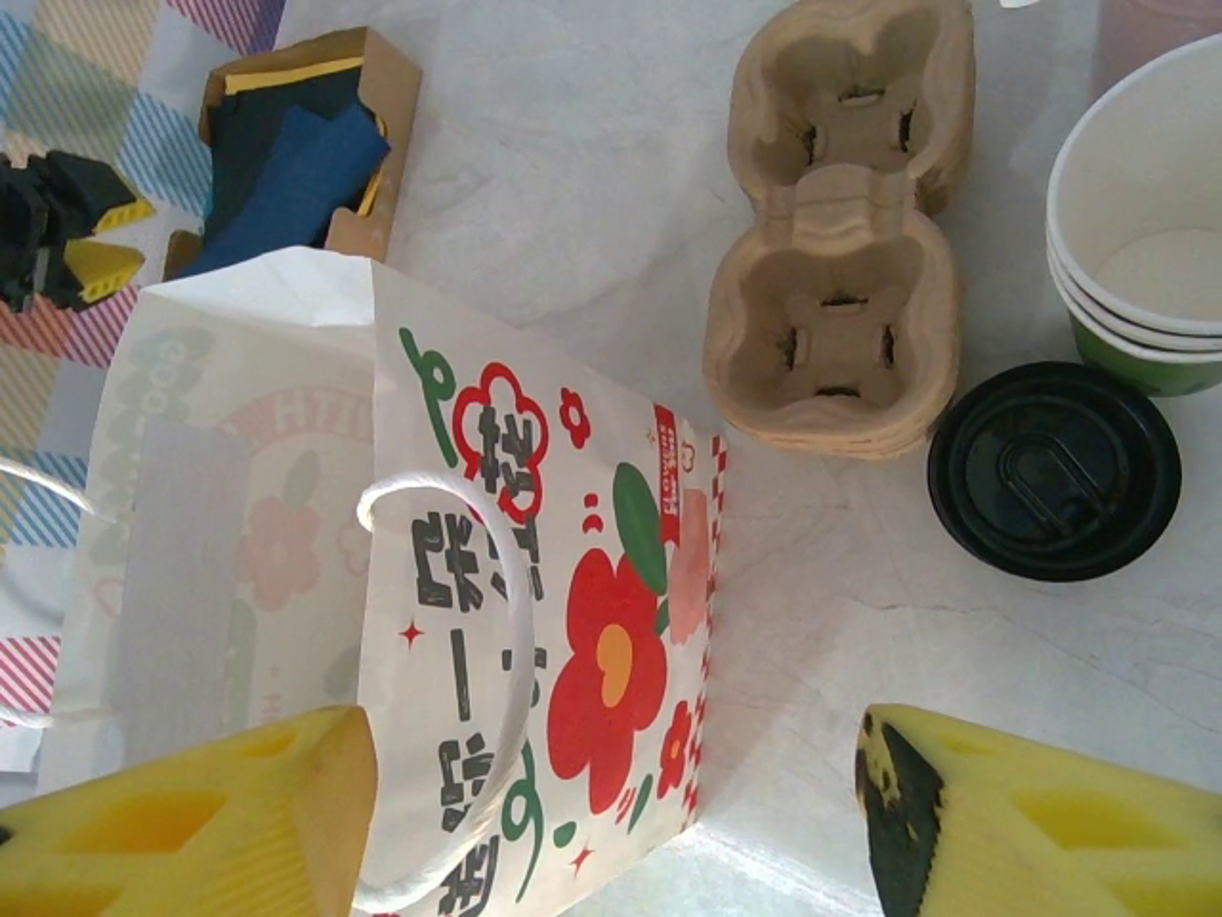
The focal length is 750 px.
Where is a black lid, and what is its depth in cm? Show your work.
Location: (1054, 463)
Endpoints: (1007, 570), (1104, 375)
Apparent size = sqrt((1104 - 1007)^2 + (570 - 375)^2) = 218 px
True size: about 8.9 cm
Depth = focal length * true size / apparent size = 750 * 8.9 / 218 = 30.6 cm
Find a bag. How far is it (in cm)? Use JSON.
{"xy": [541, 755], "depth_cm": 24.3}
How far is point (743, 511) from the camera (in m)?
0.412
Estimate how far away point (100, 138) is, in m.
0.679
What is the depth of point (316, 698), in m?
0.324
